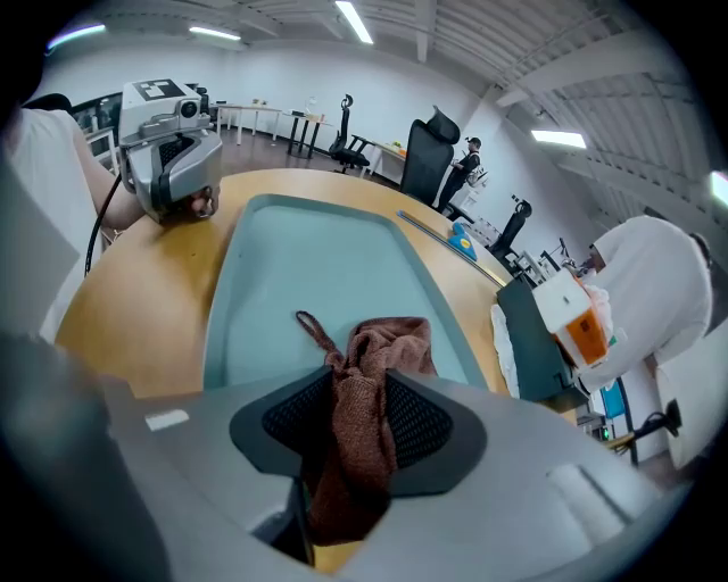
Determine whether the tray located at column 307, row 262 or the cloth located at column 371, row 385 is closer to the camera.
the cloth
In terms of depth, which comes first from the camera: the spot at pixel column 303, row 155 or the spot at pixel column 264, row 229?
the spot at pixel column 264, row 229
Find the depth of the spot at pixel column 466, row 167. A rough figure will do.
91 inches
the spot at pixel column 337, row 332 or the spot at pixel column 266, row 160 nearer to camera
the spot at pixel column 337, row 332
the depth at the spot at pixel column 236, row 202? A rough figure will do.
8 inches
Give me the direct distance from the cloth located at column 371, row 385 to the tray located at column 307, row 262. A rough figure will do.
5 inches
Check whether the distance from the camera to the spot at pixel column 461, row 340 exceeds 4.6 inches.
yes
